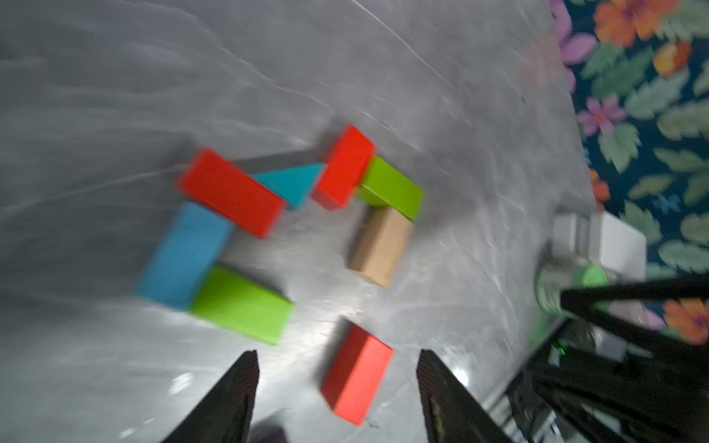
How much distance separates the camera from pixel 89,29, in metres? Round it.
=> 0.16m
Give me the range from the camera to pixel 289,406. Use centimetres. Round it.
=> 20cm
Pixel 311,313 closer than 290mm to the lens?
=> yes
